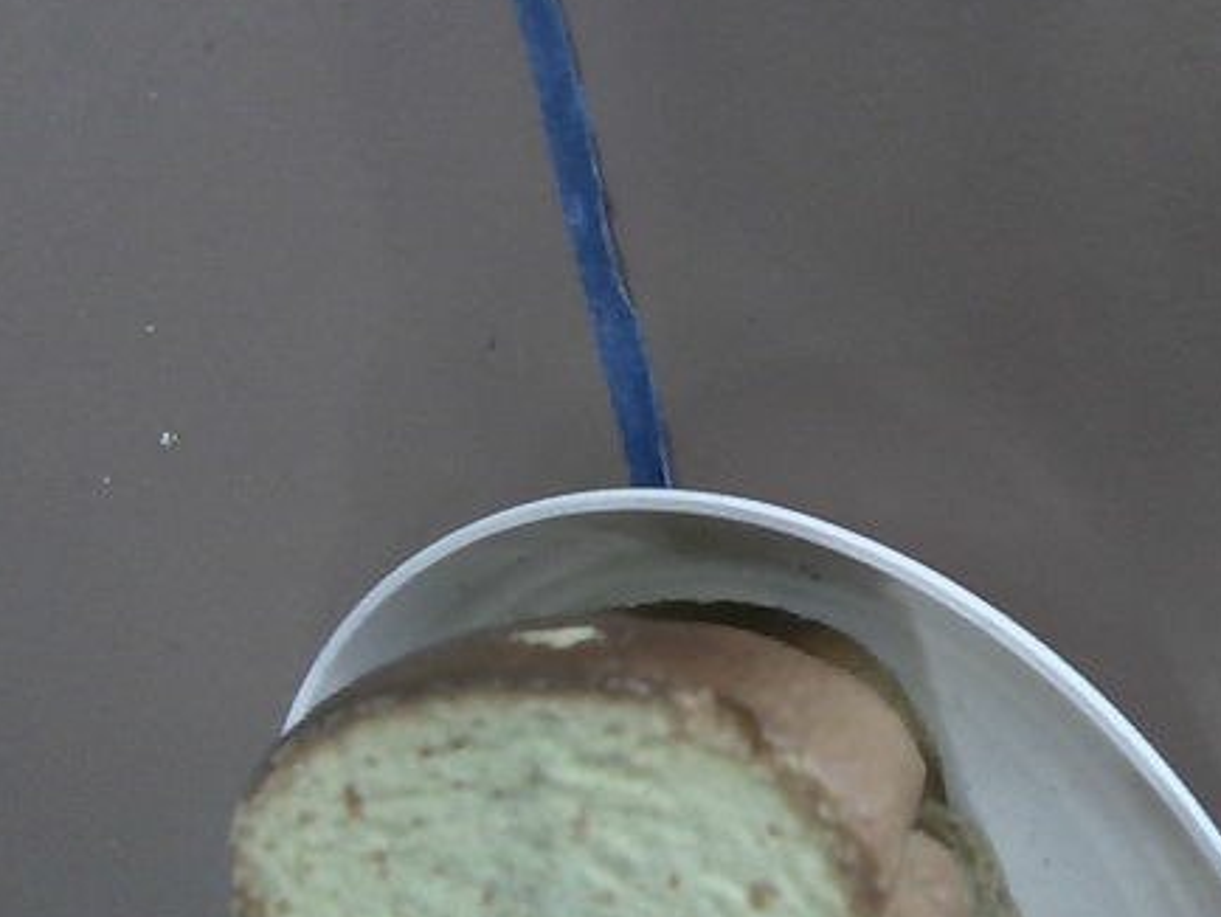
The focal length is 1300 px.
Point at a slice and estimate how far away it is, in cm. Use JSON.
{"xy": [603, 859], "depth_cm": 17.3}
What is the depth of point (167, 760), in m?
0.309
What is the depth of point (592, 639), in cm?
18.1
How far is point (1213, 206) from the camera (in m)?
0.186
